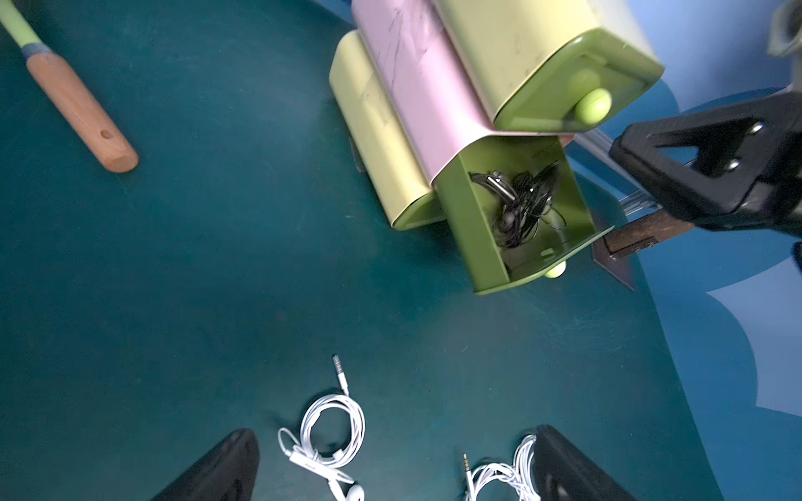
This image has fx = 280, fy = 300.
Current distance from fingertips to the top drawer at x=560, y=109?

About 241 mm.

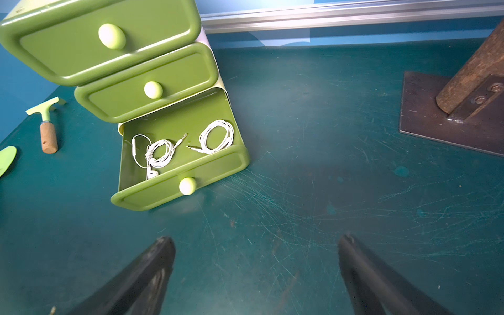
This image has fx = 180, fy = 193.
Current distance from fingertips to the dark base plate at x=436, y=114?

About 391 mm.

